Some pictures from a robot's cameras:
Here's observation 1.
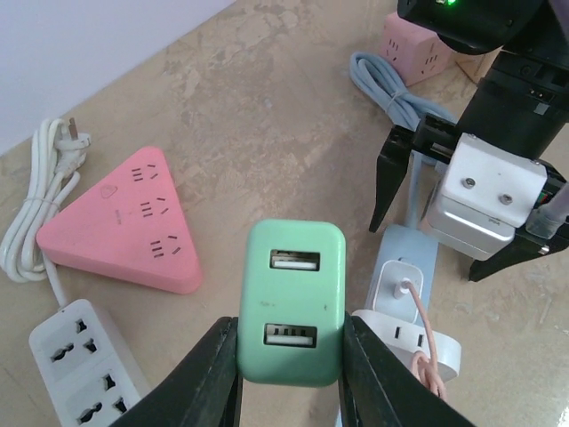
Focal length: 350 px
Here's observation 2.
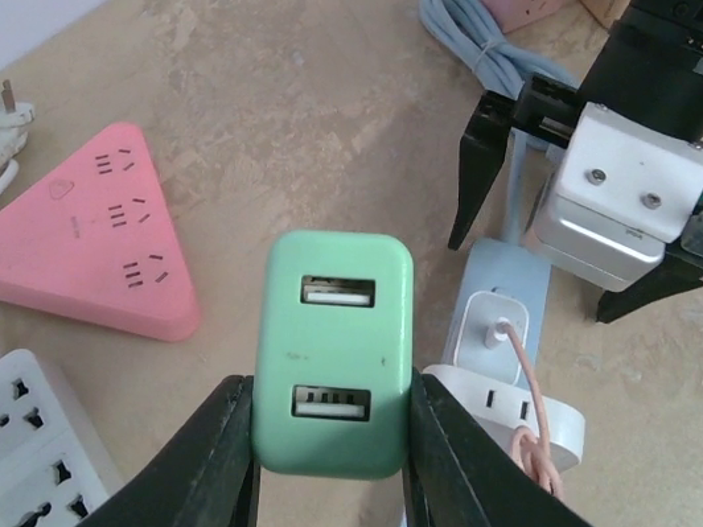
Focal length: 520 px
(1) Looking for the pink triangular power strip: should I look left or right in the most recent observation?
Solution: left
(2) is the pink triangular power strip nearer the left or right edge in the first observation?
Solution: left
